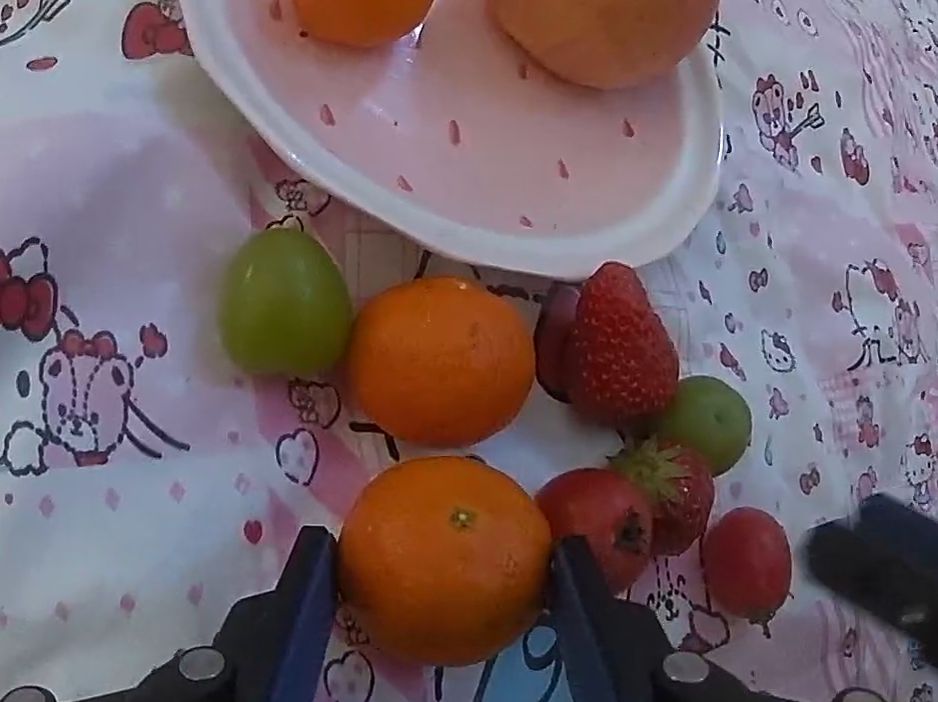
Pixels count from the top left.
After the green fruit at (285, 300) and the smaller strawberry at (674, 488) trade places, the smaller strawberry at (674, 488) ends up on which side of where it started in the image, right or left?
left
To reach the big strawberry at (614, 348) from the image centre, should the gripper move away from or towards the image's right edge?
towards
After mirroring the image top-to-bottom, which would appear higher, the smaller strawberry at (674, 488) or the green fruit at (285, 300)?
the smaller strawberry
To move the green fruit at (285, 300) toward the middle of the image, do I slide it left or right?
right
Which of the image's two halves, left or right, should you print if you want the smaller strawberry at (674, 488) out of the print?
left
